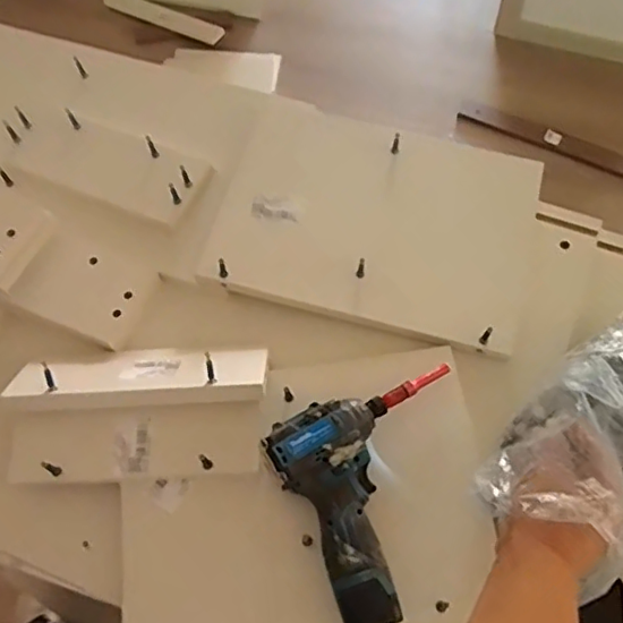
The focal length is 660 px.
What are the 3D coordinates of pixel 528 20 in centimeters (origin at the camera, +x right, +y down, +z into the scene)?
(66.0, -88.2, 204.5)

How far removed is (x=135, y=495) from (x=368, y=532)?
236mm

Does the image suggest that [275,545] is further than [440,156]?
No

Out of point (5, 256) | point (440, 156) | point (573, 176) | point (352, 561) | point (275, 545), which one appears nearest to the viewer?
point (352, 561)

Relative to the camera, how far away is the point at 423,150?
80.0 cm

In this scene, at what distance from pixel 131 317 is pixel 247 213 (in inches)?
6.92

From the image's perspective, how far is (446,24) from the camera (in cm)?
227.8

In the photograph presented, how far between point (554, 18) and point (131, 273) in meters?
1.805

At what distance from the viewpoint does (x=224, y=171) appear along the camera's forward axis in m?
0.796

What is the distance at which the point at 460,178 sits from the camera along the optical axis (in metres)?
0.792

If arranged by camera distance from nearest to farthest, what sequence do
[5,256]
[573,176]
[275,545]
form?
[275,545] < [5,256] < [573,176]

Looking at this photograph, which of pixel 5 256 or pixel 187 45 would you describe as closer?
pixel 5 256

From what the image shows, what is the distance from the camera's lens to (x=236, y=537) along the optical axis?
619 millimetres

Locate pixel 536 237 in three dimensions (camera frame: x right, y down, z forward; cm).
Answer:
(26.4, -8.7, 77.7)

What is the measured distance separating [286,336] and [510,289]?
0.259 m

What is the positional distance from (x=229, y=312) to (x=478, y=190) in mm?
328

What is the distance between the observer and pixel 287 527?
2.011ft

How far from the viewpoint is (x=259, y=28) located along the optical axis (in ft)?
7.383

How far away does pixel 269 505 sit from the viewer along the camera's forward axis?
0.623 meters

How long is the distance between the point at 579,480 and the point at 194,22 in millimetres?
1865

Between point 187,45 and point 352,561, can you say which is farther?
point 187,45

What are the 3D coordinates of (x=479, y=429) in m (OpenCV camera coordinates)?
(0.172, 0.121, 0.668)

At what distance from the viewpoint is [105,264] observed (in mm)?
746
